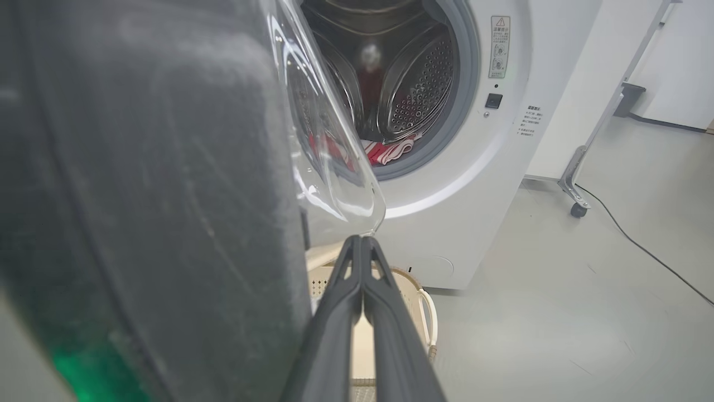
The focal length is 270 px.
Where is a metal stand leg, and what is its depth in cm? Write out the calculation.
Pixel: (581, 207)
Edge pixels: (572, 157), (575, 216)
Span in the image = sqrt((575 - 572)^2 + (216 - 157)^2) = 59 px
Actual span ≈ 24.0 cm
Distance from the camera = focal length * actual span / span in the image = 270 * 24.0 / 59 = 109.8 cm
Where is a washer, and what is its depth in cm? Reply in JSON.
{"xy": [449, 183], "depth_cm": 50.4}
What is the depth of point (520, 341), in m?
0.600
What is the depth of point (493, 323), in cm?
63.1
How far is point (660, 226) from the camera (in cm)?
104.7
